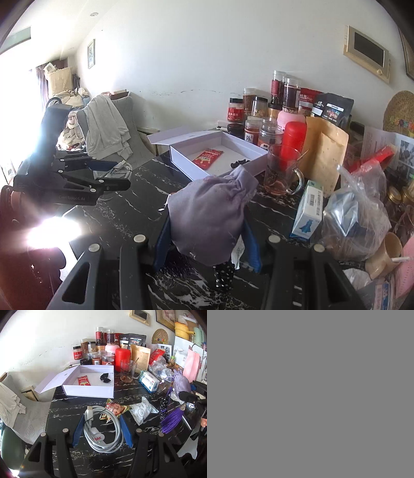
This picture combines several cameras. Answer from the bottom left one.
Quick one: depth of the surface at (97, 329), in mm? Approximately 455 mm.
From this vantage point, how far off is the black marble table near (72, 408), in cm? Approximately 30.1 cm.
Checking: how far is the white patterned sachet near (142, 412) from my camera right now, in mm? Approximately 232 mm.
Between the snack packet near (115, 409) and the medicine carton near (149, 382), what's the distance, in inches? Approximately 9.9 in.
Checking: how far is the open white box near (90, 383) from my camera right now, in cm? Approximately 41.9 cm.
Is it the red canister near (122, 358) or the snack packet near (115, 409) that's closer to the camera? The snack packet.
